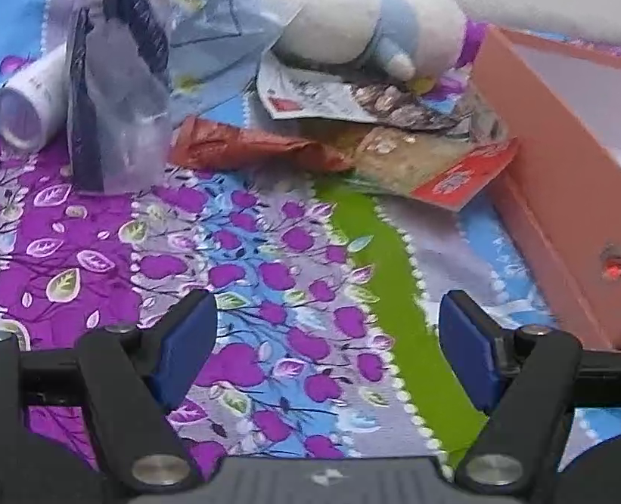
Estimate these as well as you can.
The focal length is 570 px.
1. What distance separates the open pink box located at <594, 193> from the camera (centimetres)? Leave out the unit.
34.4
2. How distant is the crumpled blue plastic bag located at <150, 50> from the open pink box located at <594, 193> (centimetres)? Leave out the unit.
31.8
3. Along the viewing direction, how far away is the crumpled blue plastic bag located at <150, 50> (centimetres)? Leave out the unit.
36.0
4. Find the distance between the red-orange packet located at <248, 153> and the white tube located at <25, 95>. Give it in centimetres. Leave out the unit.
17.4
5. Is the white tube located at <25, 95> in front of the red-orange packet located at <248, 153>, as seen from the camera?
yes
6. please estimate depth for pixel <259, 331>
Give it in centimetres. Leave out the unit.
31.3
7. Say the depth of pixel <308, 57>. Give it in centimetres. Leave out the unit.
53.2
